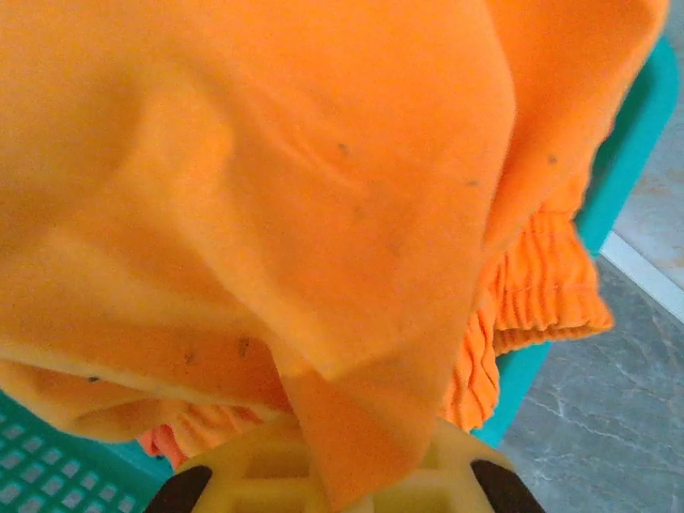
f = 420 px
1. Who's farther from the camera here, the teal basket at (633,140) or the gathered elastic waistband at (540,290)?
My answer is the teal basket.
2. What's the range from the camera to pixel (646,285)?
Maybe 299 mm.
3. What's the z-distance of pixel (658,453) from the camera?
It's 280 mm away.
